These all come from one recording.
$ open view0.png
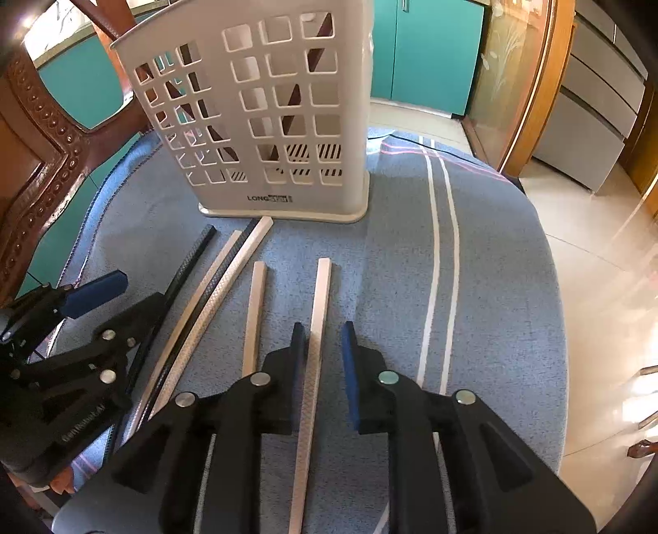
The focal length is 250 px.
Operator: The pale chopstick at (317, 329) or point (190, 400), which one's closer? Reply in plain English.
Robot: Between point (190, 400) and the pale chopstick at (317, 329), the lens is nearest to point (190, 400).
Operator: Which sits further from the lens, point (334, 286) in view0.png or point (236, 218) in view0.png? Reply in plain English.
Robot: Of point (236, 218) in view0.png and point (334, 286) in view0.png, the one sitting further away is point (236, 218) in view0.png.
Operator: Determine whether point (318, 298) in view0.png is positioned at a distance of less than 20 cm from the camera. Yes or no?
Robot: yes
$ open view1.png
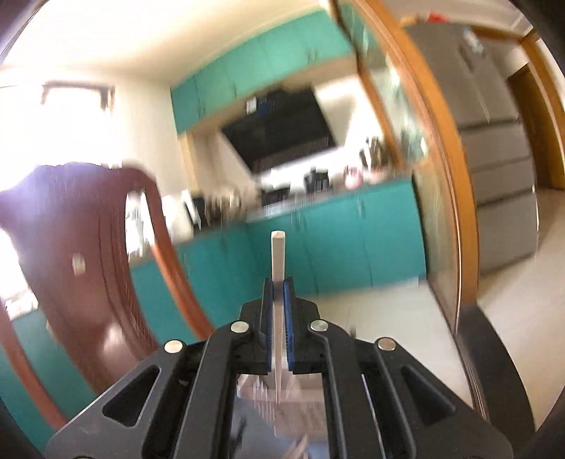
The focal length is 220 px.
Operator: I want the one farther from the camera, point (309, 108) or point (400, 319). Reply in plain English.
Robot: Comparing point (309, 108) with point (400, 319), the object at greater depth is point (309, 108).
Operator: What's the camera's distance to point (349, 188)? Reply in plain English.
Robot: Measured from the camera, point (349, 188) is 140.7 cm away.
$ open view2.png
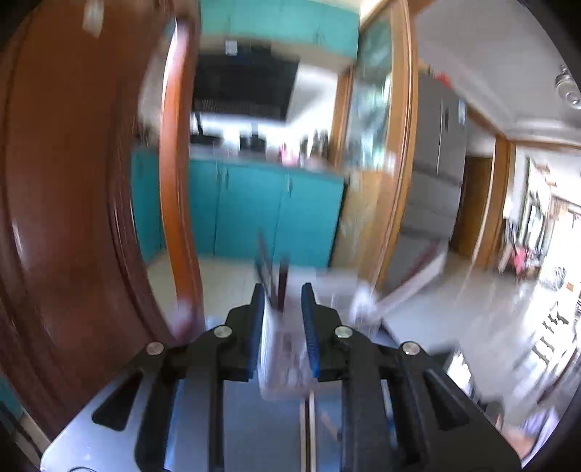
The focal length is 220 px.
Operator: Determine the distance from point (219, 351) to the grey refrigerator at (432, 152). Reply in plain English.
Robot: The Euclidean distance from point (219, 351) to the grey refrigerator at (432, 152) measures 184.5 cm.
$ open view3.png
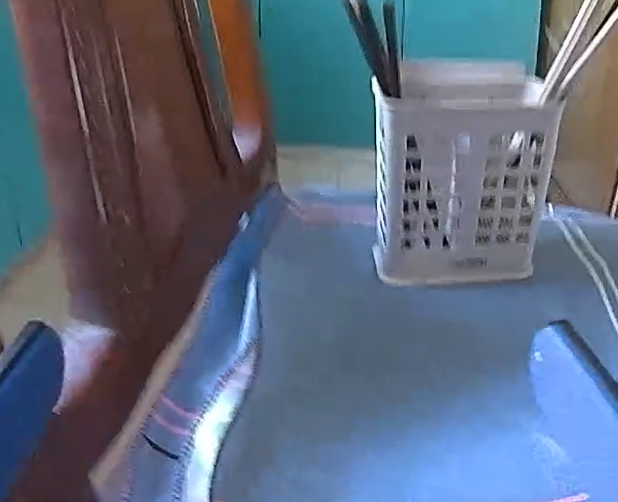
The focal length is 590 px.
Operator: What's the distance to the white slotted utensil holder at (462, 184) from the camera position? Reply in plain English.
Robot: The distance from the camera to the white slotted utensil holder at (462, 184) is 42.1 cm.
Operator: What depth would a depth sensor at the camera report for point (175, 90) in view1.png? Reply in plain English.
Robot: Seen from the camera, point (175, 90) in view1.png lies at a depth of 181.4 cm.
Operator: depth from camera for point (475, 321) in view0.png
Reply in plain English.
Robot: Looking through the camera, point (475, 321) in view0.png is about 11.9 cm away.
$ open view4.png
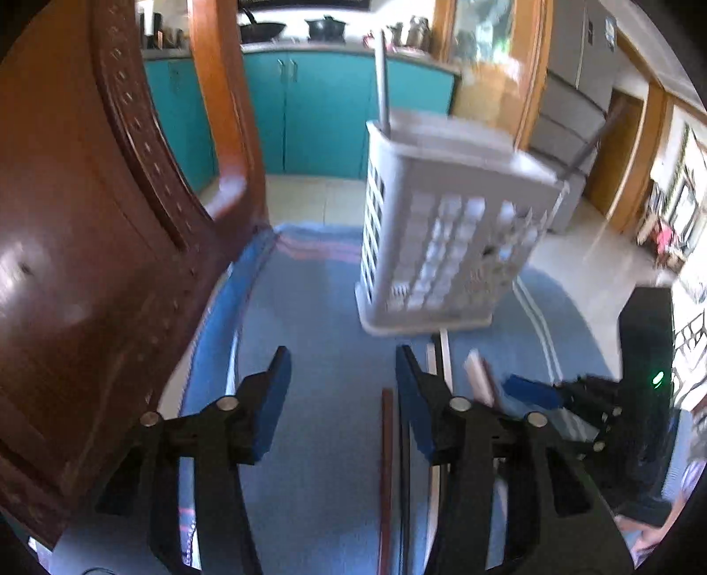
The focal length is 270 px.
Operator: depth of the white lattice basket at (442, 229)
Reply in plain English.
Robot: Seen from the camera, the white lattice basket at (442, 229) lies at a depth of 16.2 cm.
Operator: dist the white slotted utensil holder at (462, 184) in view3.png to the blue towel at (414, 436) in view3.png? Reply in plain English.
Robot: The distance of the white slotted utensil holder at (462, 184) in view3.png from the blue towel at (414, 436) in view3.png is about 19.2 cm.
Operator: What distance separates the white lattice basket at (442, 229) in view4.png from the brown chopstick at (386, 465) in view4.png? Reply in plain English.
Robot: The distance of the white lattice basket at (442, 229) in view4.png from the brown chopstick at (386, 465) in view4.png is about 16.1 cm.
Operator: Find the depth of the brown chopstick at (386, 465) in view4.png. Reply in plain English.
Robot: The range from the camera to the brown chopstick at (386, 465) in view4.png is 15.2 cm.
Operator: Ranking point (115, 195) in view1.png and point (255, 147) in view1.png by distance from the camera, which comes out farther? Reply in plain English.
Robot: Depth comparison of point (115, 195) in view1.png and point (255, 147) in view1.png: the farther is point (255, 147) in view1.png.
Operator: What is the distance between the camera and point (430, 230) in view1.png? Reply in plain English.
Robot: The distance between the lens and point (430, 230) in view1.png is 110.3 cm.
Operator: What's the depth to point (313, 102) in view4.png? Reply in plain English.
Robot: The camera sees point (313, 102) in view4.png at a depth of 113.9 cm.
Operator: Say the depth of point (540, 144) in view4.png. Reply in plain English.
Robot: Looking through the camera, point (540, 144) in view4.png is about 105.7 cm away.
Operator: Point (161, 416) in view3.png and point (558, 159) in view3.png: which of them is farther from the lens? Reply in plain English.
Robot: Comparing how far point (161, 416) in view3.png and point (558, 159) in view3.png are from the camera, the farther is point (558, 159) in view3.png.
